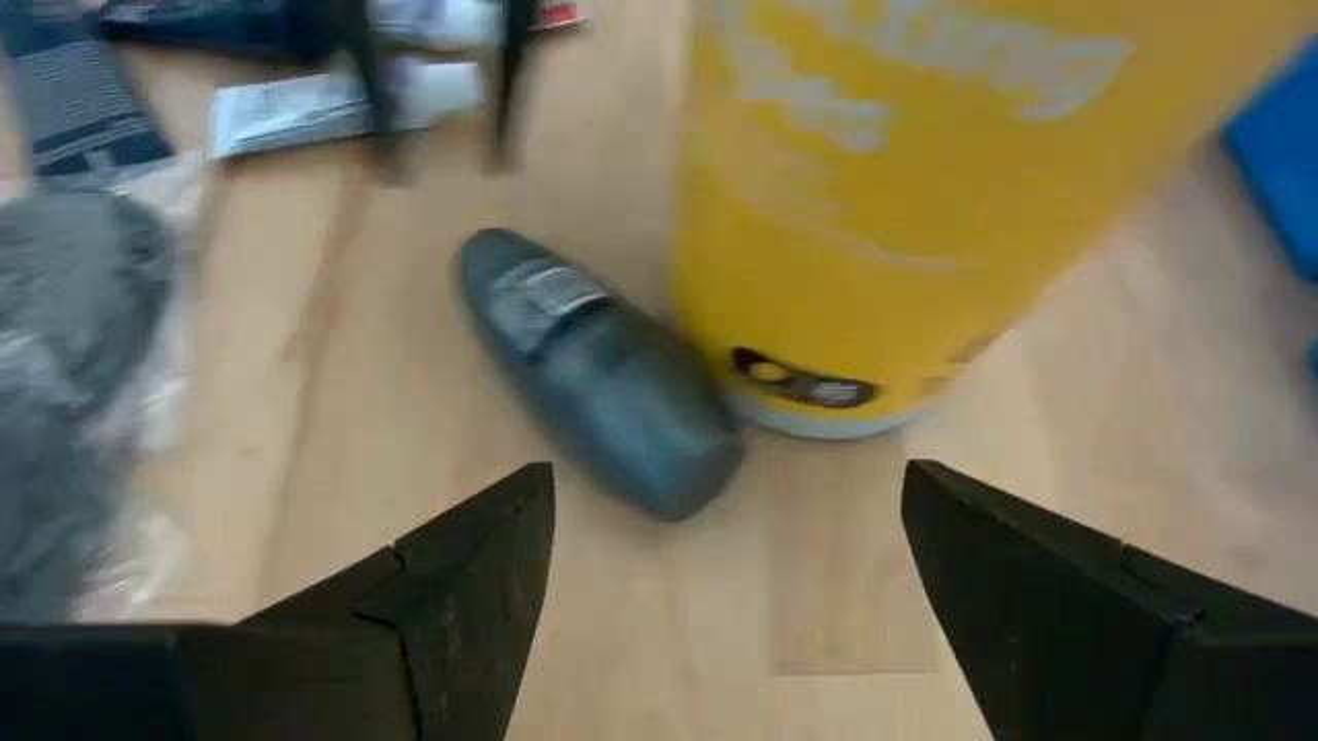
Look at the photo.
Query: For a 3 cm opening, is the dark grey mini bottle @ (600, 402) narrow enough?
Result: no
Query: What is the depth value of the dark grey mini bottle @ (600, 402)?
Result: approx. 17.0 cm
